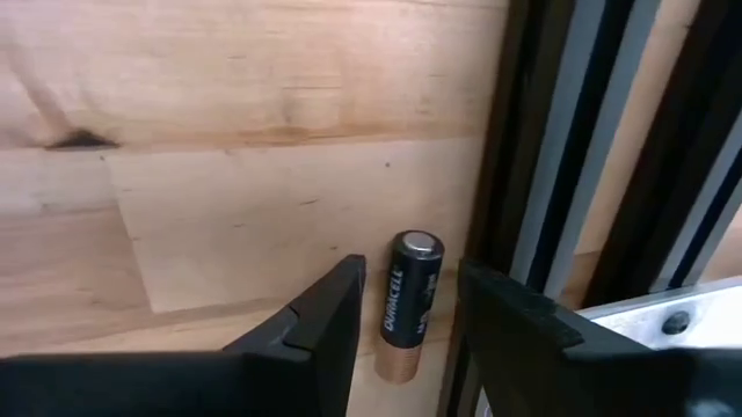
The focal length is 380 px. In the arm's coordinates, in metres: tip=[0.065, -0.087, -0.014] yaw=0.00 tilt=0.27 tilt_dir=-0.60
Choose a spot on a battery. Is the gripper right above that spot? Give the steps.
Battery: pixel (415, 244)
Spot straight below the gripper: (413, 272)
Offset right in the picture ~ -0.002 m
Offset up in the picture ~ 0.014 m
Picture right, in the arm's axes = (cos(yaw), sin(yaw)) = (cos(0.00), sin(0.00)) = (1.000, 0.000)
Picture up, in the arm's axes = (-sin(yaw), cos(yaw)) = (0.000, 1.000)
Move = offset right * picture right + offset up * picture up = -0.002 * (1.000, 0.000) + 0.014 * (0.000, 1.000) = (-0.002, 0.014) m
Goal = tip + move = (0.065, -0.087) + (-0.002, 0.014) = (0.063, -0.073) m
Distance to move = sqrt((-0.002)**2 + 0.014**2) = 0.014 m
Lined up (within 0.02 m)? 0.014 < 0.02, so yes
